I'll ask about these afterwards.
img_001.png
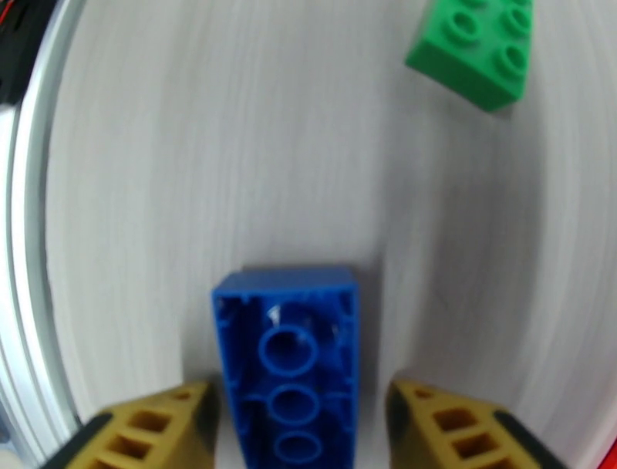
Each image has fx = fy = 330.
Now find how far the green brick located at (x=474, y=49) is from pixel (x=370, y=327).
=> 8.2cm.
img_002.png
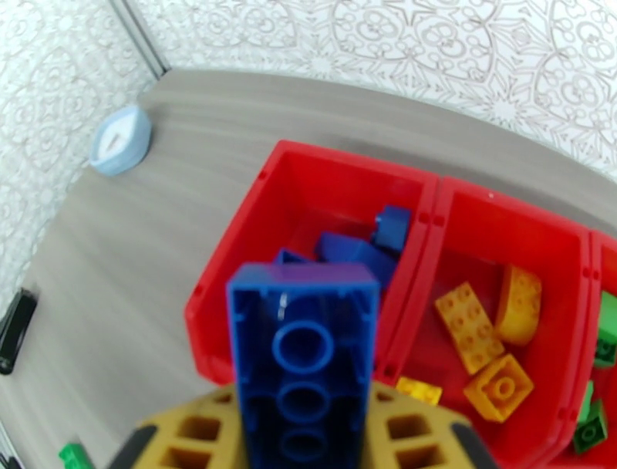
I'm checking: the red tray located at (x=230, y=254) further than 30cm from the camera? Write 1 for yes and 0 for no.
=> 0
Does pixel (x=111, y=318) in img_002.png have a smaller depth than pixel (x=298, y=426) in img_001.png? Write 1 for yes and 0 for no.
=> 0
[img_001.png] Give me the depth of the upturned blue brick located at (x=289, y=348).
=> 7.6cm.
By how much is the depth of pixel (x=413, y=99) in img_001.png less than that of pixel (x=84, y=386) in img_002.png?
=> 17.5cm.
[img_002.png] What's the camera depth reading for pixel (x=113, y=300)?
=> 29.7cm.
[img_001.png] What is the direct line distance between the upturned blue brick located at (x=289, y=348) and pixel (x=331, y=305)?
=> 1.5cm.
